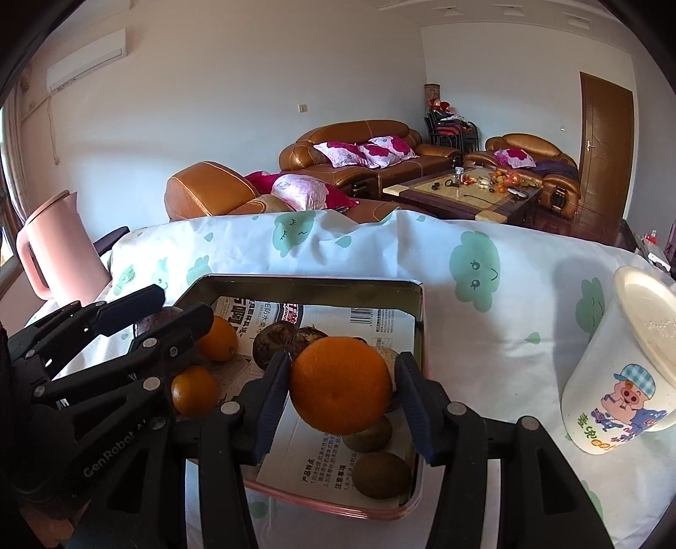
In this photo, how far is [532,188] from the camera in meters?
1.542

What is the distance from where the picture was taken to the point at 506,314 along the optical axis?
17.9cm

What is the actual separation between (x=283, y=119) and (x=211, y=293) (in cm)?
271.7

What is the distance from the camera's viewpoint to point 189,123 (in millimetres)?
1652

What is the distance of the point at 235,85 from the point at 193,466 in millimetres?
2766

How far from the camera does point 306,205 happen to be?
1.251 metres

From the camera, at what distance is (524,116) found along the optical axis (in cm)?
240.4

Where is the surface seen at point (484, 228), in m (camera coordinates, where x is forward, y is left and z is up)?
(0.197, -0.125, 0.055)

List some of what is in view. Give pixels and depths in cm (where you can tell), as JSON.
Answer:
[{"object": "cloud-print tablecloth", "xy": [499, 321], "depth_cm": 18.1}, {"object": "big orange", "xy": [341, 385], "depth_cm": 9.0}, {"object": "metal tray", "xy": [416, 334]}, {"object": "white cup", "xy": [621, 363]}]

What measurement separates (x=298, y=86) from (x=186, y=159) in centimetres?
141.7

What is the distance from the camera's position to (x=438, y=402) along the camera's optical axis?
75mm

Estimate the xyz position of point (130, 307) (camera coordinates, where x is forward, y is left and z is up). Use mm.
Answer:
(132, 141, -11)

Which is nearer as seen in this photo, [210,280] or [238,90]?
[210,280]

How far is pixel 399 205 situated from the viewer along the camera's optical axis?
1.428 metres

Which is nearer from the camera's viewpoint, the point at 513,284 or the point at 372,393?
the point at 372,393

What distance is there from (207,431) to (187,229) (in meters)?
0.319

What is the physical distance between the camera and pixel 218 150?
1968mm

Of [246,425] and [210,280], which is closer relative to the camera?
[246,425]
